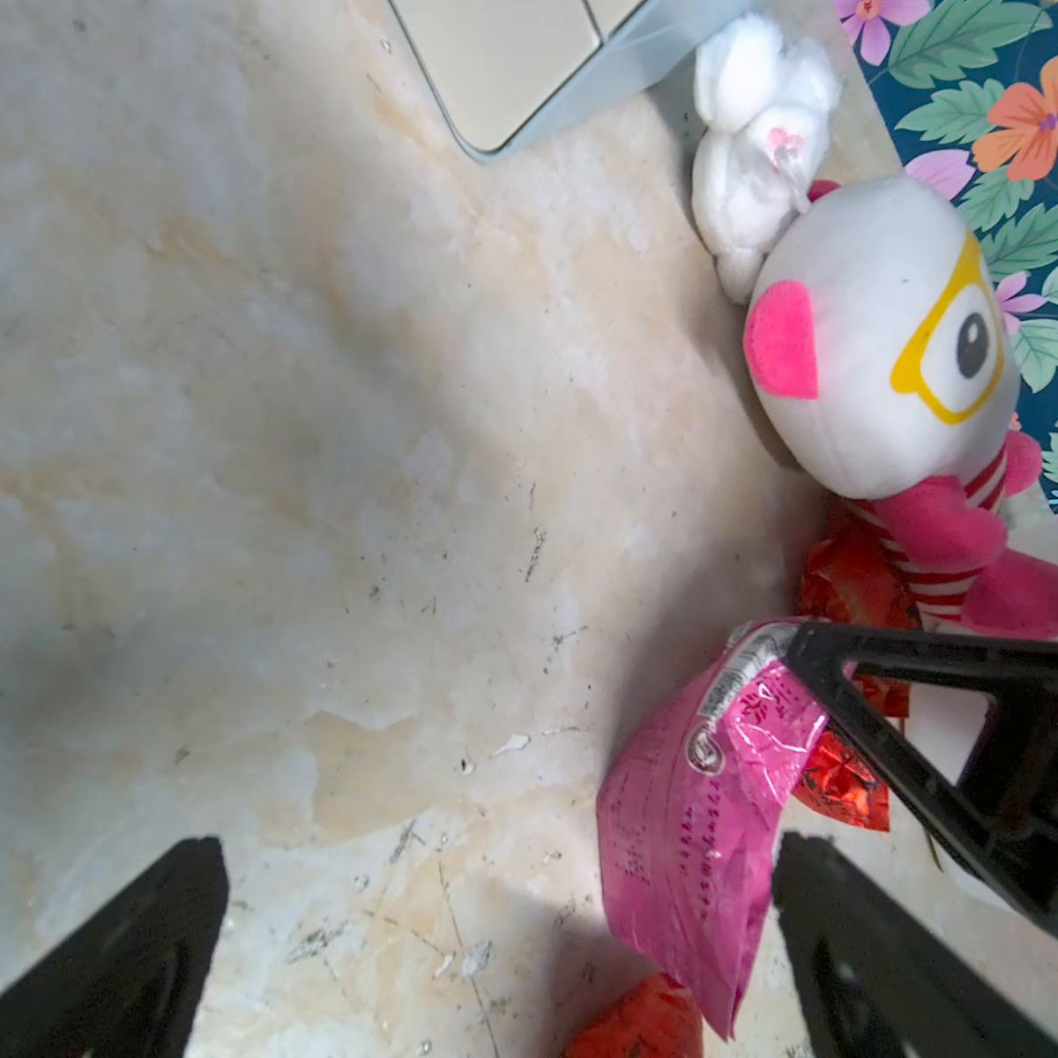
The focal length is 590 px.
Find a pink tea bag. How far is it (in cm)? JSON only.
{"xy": [707, 769], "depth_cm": 17.0}
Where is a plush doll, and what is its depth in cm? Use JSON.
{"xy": [889, 380], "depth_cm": 19.8}
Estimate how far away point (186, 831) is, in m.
0.13
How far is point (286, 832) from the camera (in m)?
0.14
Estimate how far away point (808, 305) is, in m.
0.20
